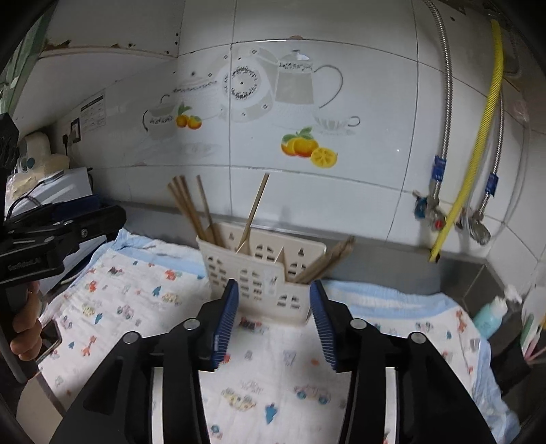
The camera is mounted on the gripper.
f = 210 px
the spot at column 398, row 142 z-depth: 29.0 centimeters
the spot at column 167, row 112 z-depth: 35.5 centimeters
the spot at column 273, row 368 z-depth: 27.4 centimeters
